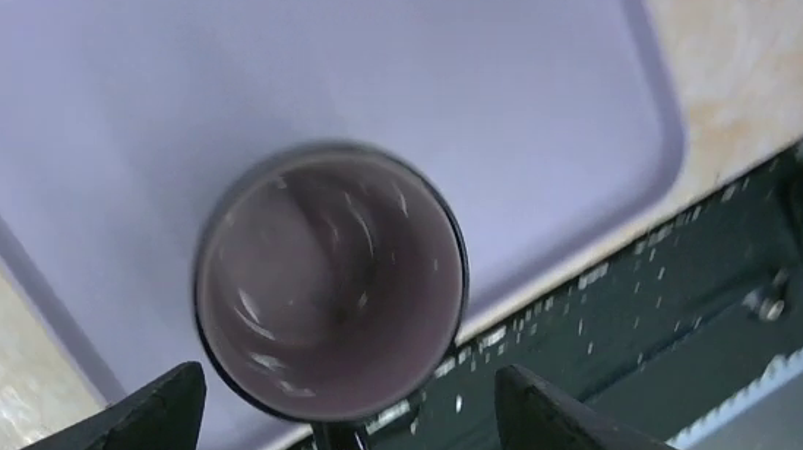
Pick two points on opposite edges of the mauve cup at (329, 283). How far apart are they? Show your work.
Actual size ≈ 8.7 cm
Opposite edges: (287, 420), (371, 149)
Size in pixels = sqrt((371 - 287)^2 + (420 - 149)^2) = 284 px
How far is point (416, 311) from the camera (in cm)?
21.2
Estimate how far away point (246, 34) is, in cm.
23.6
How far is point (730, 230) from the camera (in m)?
0.32
